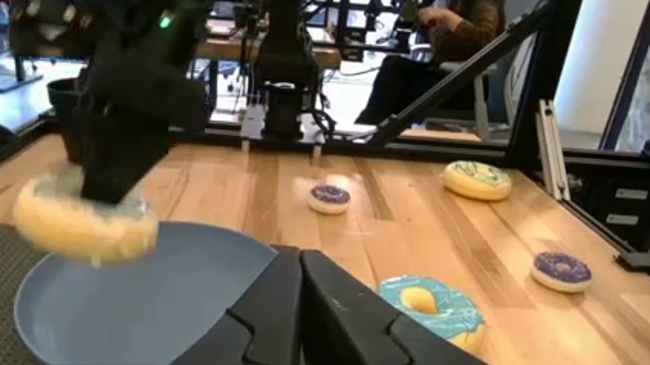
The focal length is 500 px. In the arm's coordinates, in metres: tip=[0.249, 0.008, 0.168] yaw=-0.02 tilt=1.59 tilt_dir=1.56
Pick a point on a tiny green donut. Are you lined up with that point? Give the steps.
Tiny green donut: at (456, 321)
Spot straight below the gripper: below the image
Gap right in the image ≈ 0.136 m
Gap up in the image ≈ 0.197 m
Image right, in the arm's axes = (cos(yaw), sin(yaw)) = (cos(-0.02), sin(-0.02)) = (1.000, -0.020)
Image up, in the arm's axes = (-sin(yaw), cos(yaw)) = (0.020, 1.000)
Move = gap right * image right + gap up * image up = 0.136 * (1.000, -0.020) + 0.197 * (0.020, 1.000) = (0.140, 0.194) m
New position = tip + move = (0.249, 0.008) + (0.140, 0.194) = (0.389, 0.202) m
Length of the move = sqrt(0.140^2 + 0.194^2) = 0.239 m
Lined up (within 0.02 m)? 0.239 >= 0.02, so no
